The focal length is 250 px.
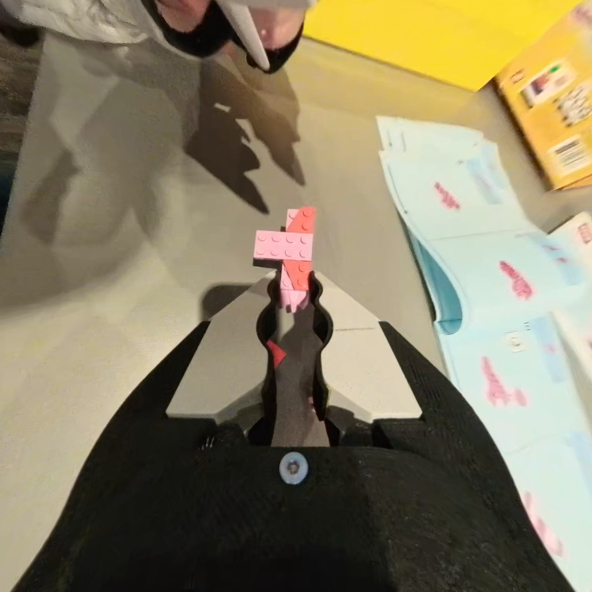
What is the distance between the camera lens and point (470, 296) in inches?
6.61

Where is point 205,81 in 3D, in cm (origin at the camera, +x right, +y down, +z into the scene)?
(-6.9, -16.3, 18.9)

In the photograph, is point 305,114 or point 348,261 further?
point 305,114

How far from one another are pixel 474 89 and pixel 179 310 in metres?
0.383

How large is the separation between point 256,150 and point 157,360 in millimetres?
160

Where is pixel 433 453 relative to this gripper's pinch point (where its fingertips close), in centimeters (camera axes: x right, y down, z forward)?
(3.1, 4.9, -9.7)

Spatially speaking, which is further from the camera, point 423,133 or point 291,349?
point 423,133

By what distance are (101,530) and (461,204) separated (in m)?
0.288

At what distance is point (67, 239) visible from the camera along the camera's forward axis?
139mm

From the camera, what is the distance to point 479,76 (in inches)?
10.42

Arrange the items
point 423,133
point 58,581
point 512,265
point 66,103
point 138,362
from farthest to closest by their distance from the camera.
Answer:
1. point 423,133
2. point 512,265
3. point 66,103
4. point 138,362
5. point 58,581

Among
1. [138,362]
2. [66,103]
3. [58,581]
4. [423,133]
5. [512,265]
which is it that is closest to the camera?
[58,581]

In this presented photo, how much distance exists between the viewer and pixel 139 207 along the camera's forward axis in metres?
0.154

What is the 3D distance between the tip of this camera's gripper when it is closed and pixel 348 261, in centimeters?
5.2

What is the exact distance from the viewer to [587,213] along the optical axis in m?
0.284

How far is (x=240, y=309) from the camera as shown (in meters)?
0.102

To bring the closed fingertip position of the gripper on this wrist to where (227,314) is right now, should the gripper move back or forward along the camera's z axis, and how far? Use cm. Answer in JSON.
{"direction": "back", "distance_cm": 5.4}

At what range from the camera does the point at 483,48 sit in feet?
0.781

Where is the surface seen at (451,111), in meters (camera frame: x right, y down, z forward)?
(0.165, -0.195, 0.264)

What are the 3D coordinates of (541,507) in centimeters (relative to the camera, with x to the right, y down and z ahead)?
(17.4, 15.1, 17.7)

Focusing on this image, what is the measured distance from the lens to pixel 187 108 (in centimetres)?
17.9

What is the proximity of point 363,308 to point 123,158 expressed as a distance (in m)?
0.175

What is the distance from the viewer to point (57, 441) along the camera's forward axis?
11.8 centimetres

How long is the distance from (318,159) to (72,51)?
17.9 cm

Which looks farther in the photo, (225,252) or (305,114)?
(305,114)

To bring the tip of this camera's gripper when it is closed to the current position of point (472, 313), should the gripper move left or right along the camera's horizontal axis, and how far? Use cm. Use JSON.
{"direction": "right", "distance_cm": 12.0}

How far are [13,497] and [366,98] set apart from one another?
0.356 m
